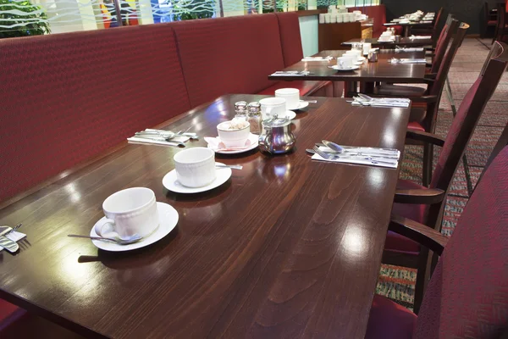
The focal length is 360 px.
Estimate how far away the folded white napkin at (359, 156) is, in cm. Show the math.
Edge pixels: (306, 150), (399, 157)
Physical size ≈ 24.2 cm
Size in pixels = √((399 - 306)² + (157 - 150)²) = 93 px
Depth = focal length × physical size / size in pixels = 360 × 24.2 / 93 = 93.7 cm
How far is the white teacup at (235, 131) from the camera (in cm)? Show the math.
Edge pixels: (217, 132), (250, 132)
Physical size ≈ 9.6 cm
Size in pixels = 250 - 217 = 33 px
Depth = focal length × physical size / size in pixels = 360 × 9.6 / 33 = 104.7 cm
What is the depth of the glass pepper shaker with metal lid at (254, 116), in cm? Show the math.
Edge pixels: (253, 101), (256, 134)
Physical size ≈ 10.7 cm
Size in pixels = √((256 - 253)² + (134 - 101)²) = 33 px
Depth = focal length × physical size / size in pixels = 360 × 10.7 / 33 = 116.7 cm
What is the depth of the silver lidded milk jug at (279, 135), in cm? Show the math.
Edge pixels: (277, 116), (277, 154)
Physical size ≈ 10.6 cm
Size in pixels = 154 - 116 = 38 px
Depth = focal length × physical size / size in pixels = 360 × 10.6 / 38 = 100.4 cm
